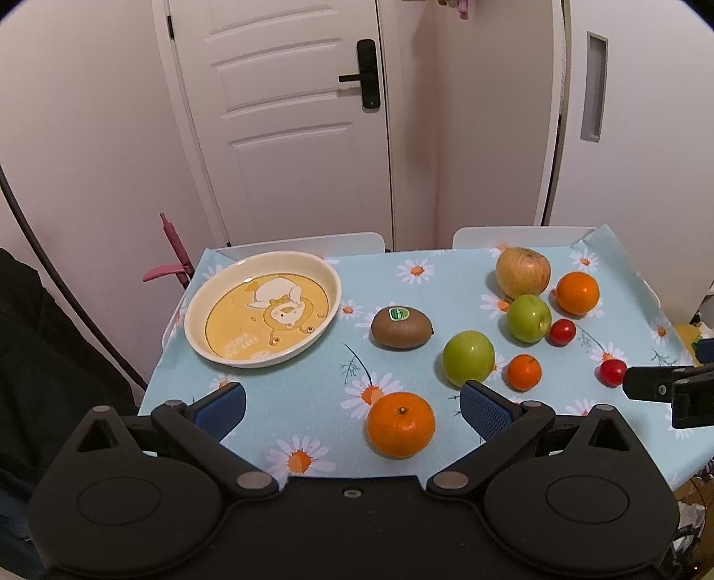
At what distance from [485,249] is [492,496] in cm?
47.8

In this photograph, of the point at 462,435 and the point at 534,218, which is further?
the point at 534,218

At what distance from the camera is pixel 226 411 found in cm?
12.3

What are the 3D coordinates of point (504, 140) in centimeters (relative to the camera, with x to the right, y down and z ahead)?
(31.9, -35.6, 58.7)

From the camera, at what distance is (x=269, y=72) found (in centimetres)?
96.2

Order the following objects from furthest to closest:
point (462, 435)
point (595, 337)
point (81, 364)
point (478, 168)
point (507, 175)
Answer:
point (478, 168)
point (507, 175)
point (81, 364)
point (595, 337)
point (462, 435)

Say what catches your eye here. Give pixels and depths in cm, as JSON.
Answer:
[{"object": "cream plate", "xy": [263, 308], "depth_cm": 42.2}, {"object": "white door", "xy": [286, 121], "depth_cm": 110.1}, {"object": "large yellow-red apple", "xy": [523, 272], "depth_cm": 35.7}, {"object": "pink handle", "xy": [173, 238], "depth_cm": 56.6}, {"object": "kiwi", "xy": [400, 327], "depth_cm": 34.1}]

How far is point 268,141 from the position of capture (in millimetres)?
1155

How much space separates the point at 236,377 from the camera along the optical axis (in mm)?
352

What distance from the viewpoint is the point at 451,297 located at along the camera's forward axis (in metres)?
0.412

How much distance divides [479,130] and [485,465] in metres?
0.859

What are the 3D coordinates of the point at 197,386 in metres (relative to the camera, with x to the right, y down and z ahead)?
(-0.178, 0.089, 0.344)

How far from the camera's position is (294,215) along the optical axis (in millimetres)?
1385

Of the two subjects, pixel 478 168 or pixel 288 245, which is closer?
pixel 288 245

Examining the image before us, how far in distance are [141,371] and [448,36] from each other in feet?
4.608

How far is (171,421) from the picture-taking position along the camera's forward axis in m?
0.081

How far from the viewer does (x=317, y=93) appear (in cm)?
103.0
